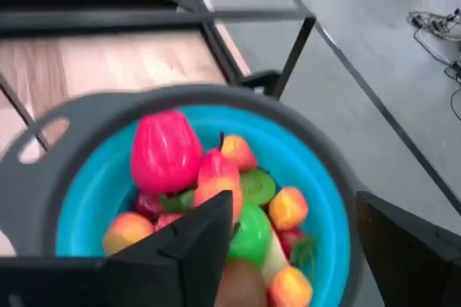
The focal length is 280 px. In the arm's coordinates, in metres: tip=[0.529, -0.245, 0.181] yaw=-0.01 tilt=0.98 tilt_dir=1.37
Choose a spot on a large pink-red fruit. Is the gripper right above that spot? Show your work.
Large pink-red fruit: pixel (166, 153)
Going straight down, the gripper lands at: (247, 257)
Gap right in the image ≈ -0.062 m
Gap up in the image ≈ 0.059 m
Image right, in the arm's axes = (cos(yaw), sin(yaw)) = (cos(-0.01), sin(-0.01)) = (1.000, -0.010)
Image up, in the arm's axes = (-sin(yaw), cos(yaw)) = (0.010, 1.000)
Move = gap right * image right + gap up * image up = -0.062 * (1.000, -0.010) + 0.059 * (0.010, 1.000) = (-0.061, 0.060) m
Target = tip + move = (0.529, -0.245) + (-0.061, 0.060) = (0.468, -0.185) m
Distance to move = sqrt((-0.061)^2 + 0.060^2) = 0.086 m
Lined up (within 0.02 m)? 0.086 >= 0.02, so no
